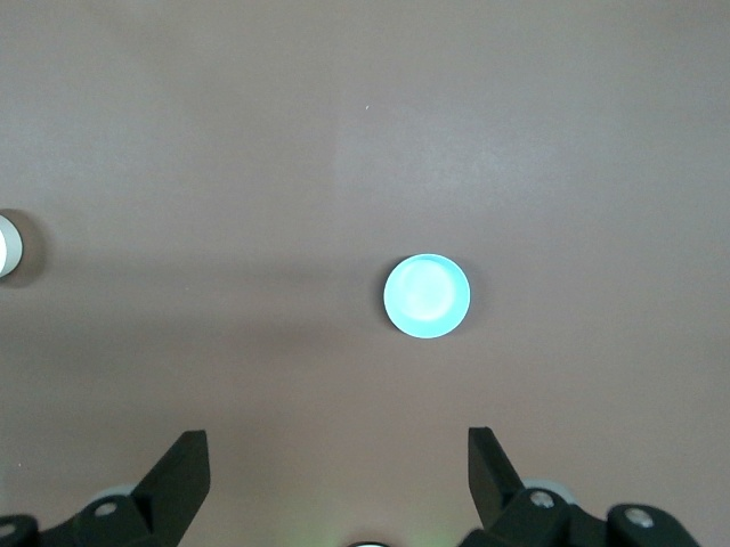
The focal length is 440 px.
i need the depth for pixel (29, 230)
658 mm
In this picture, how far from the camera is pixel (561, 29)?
599 mm
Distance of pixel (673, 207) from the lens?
632 mm
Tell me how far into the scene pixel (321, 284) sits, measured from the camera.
661 mm
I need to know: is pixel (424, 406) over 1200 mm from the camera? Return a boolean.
false
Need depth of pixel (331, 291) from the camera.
662 mm
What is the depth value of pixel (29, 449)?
712 mm
